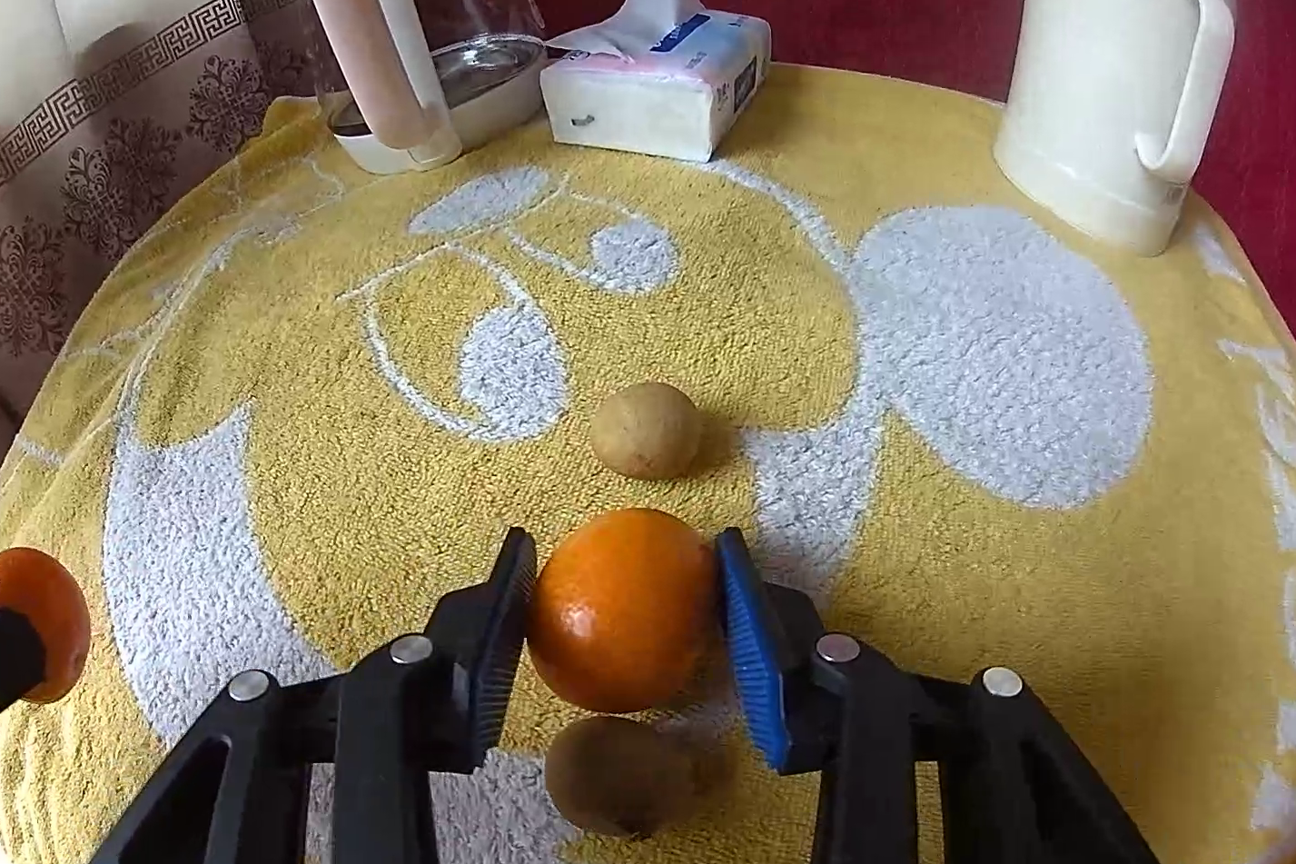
Relative to the darker brown fruit located at x=626, y=777, does the small pale-brown round fruit located at x=645, y=430 belong to the background or the foreground of the shot?
=> the background
If a grayscale depth render shows close things white and distant things black, which would be whiter, the small pale-brown round fruit located at x=645, y=430 or the darker brown fruit located at x=626, y=777?
=> the darker brown fruit
